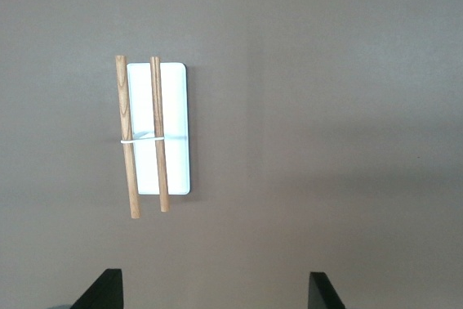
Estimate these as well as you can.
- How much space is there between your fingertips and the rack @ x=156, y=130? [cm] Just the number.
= 36.0
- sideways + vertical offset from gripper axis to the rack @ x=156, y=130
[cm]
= left 11.2 / up 9.5
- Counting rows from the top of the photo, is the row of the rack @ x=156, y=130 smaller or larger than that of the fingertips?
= smaller
